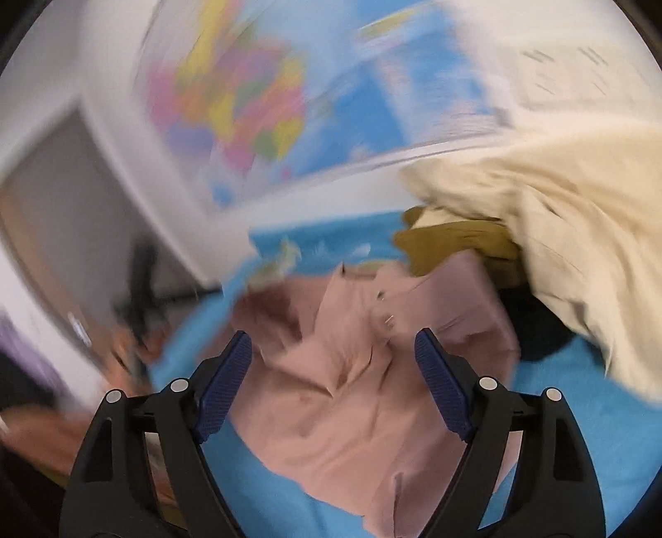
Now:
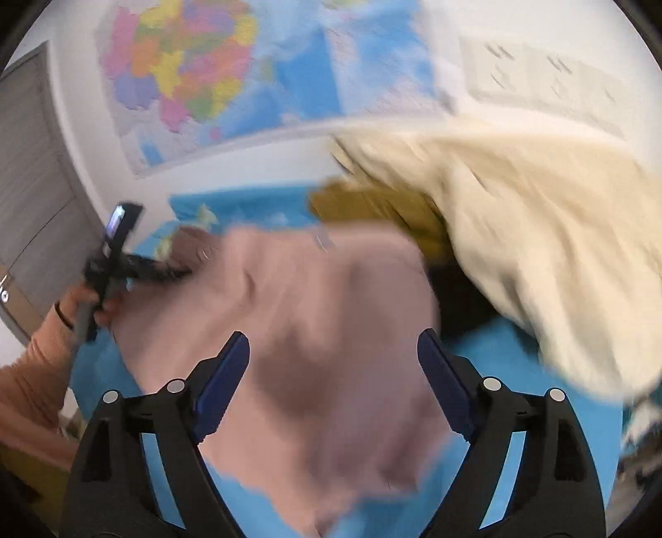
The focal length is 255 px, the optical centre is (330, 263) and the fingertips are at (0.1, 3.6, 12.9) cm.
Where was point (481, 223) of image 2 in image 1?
[548, 248]
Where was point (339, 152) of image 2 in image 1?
[412, 183]
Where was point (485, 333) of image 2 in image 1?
[562, 357]
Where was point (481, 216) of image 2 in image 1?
[548, 241]
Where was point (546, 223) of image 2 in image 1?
[606, 242]
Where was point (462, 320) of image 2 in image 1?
[547, 344]
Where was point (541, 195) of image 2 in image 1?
[601, 213]
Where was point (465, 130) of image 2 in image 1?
[524, 144]
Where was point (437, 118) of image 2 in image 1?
[497, 135]
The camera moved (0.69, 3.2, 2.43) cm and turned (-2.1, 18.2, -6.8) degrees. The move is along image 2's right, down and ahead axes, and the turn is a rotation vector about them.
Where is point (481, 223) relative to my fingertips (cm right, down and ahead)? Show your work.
Same point in image 1: (548, 248)
Lens distortion: too large to triangulate
Depth ≈ 14.1 cm
Right of the camera ≈ 9.7 cm
Down from the camera ≈ -2.6 cm
From the fingertips = (right, down, depth) - fingertips = (9.7, -2.6, 14.1) - (0.1, 3.6, 12.9) = (9.6, -6.2, 1.2) cm
Would the fingertips close on that exact spot? no
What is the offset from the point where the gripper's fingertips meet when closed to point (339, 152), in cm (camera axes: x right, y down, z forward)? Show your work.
Same point in image 1: (412, 183)
Lens distortion: too large to triangulate
Depth ≈ 30.7 cm
Right of the camera ≈ 1.2 cm
Down from the camera ≈ -14.3 cm
From the fingertips = (right, down, depth) - fingertips = (1.2, -14.3, 30.7) - (0.1, 3.6, 12.9) = (1.1, -17.9, 17.8) cm
Would the fingertips close on that exact spot? no
